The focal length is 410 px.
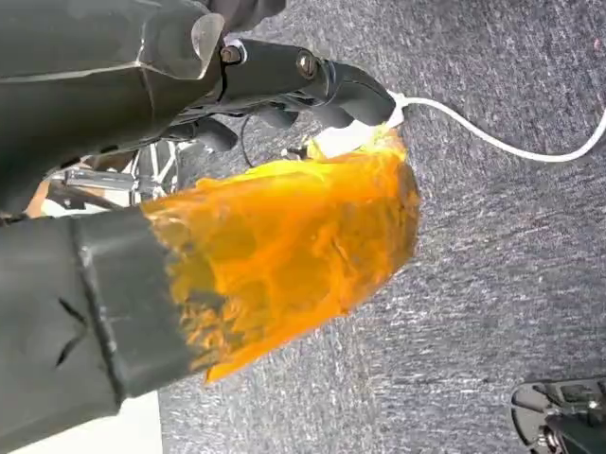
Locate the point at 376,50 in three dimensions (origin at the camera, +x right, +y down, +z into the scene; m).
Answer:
(0.119, -0.288, 0.665)

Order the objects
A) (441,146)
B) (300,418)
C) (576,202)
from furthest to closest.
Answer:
1. (300,418)
2. (441,146)
3. (576,202)

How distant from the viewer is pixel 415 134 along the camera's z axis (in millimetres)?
612

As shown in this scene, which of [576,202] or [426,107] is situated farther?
[426,107]

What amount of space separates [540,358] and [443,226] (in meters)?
0.203

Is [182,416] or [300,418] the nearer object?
[300,418]

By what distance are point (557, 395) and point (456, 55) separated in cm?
45.1

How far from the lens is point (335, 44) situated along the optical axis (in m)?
0.726

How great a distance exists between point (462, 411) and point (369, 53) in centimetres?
56.5

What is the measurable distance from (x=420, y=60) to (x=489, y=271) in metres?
0.323

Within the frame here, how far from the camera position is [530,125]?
50.5 cm

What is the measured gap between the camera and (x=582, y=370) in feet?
1.517

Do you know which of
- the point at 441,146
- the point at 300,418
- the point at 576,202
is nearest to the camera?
the point at 576,202

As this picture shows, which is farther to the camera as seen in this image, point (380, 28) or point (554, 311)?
point (380, 28)

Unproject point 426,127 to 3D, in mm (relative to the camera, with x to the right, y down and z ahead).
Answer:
(180, -146, 599)

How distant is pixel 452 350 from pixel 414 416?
0.417ft

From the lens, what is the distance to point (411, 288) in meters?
0.617

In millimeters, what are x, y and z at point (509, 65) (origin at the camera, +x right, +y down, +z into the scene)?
(264, -206, 523)

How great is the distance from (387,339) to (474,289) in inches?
6.43

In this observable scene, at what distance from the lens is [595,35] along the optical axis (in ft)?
1.519

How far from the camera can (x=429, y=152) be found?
0.597m

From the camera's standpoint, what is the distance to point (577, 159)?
0.472 metres

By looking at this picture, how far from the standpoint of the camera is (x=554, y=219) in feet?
1.599
